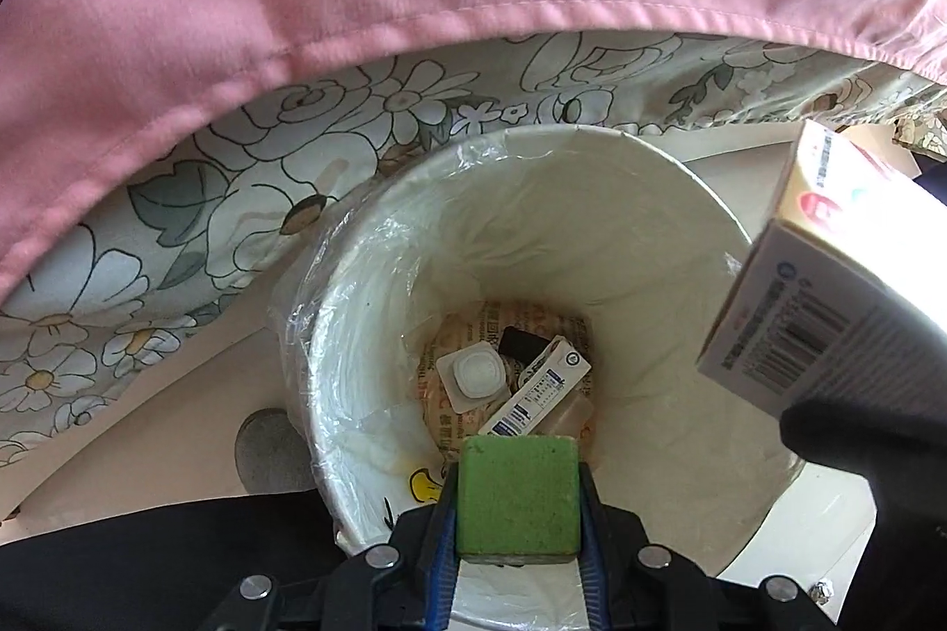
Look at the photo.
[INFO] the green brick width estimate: 2.8 cm.
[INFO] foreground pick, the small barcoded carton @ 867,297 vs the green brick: The small barcoded carton.
